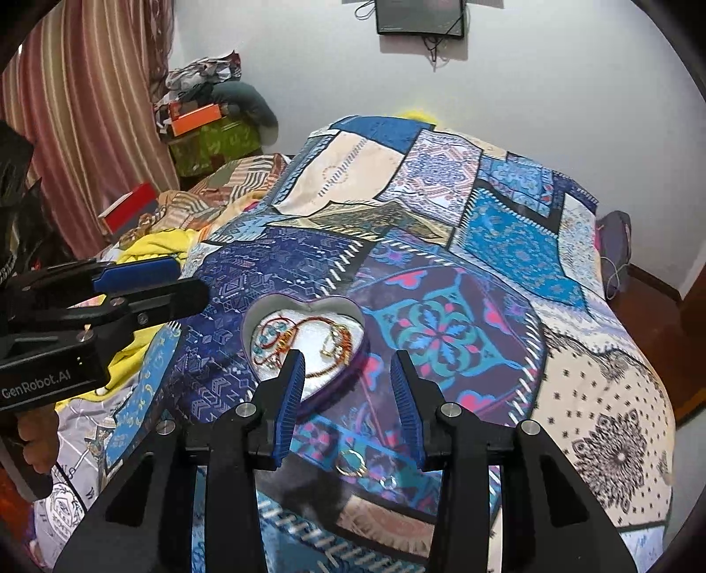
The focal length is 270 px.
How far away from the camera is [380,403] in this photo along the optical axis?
0.644 ft

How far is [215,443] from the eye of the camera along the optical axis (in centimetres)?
6.2

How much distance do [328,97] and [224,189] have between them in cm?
82.6

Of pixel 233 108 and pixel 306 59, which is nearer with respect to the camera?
pixel 306 59

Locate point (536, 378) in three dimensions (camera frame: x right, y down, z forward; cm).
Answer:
(16.6, 7.5, 18.3)

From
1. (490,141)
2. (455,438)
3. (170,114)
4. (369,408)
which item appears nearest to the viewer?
(455,438)

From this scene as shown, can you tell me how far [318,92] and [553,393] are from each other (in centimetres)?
160.9

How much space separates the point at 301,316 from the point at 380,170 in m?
0.445

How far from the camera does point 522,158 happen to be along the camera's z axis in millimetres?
538

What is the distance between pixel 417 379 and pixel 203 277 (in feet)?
0.966

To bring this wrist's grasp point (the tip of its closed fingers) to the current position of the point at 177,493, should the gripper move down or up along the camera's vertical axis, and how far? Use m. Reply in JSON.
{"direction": "down", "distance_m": 0.017}

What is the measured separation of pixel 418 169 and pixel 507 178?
211mm

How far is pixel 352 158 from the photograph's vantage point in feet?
1.819

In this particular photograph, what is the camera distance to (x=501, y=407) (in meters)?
0.179

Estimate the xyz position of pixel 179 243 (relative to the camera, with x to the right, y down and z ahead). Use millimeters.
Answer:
(-327, -97, 466)

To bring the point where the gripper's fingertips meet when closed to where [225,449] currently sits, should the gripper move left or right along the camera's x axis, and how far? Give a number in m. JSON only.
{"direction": "left", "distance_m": 0.033}

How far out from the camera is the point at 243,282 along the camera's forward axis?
10.47 inches

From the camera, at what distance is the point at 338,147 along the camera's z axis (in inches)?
21.99

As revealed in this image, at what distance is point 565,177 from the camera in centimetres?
47.0

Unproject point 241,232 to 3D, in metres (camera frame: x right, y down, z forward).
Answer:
(-0.154, -0.087, 0.380)

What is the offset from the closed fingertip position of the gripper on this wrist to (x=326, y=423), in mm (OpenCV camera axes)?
(-14, 63, 59)

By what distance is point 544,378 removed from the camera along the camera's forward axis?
182mm

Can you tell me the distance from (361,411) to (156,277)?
0.171 meters

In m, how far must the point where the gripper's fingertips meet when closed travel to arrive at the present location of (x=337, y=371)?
0.055

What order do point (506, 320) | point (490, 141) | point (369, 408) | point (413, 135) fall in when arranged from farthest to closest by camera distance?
point (490, 141) > point (413, 135) > point (506, 320) > point (369, 408)

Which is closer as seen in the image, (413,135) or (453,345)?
(453,345)

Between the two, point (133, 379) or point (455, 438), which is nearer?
point (455, 438)
